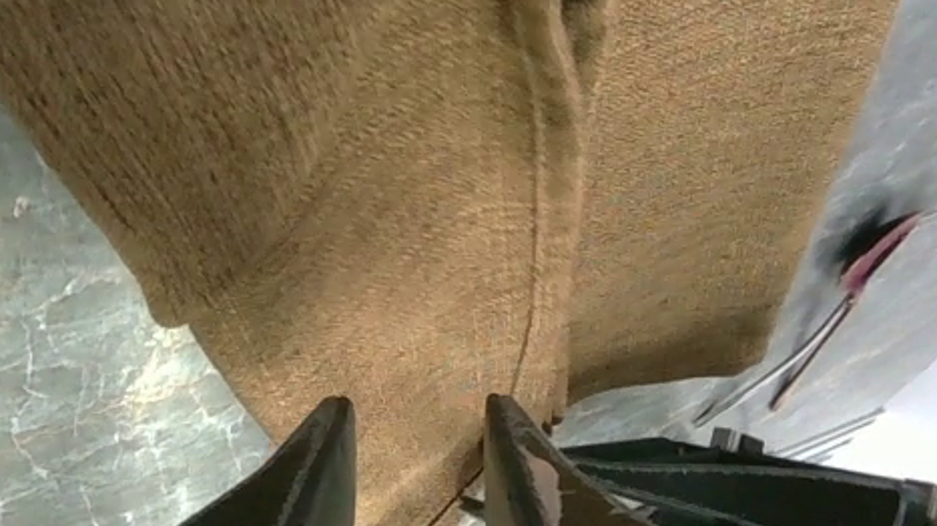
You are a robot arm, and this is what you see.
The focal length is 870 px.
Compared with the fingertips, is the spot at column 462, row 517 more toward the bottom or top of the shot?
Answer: The spot at column 462, row 517 is nearer the bottom of the shot than the fingertips.
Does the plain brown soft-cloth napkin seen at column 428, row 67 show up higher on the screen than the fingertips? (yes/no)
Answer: Yes.
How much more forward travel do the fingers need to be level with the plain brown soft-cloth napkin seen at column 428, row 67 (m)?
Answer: Estimated 0.04 metres.
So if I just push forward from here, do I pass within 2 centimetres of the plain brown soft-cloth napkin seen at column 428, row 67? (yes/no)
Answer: no
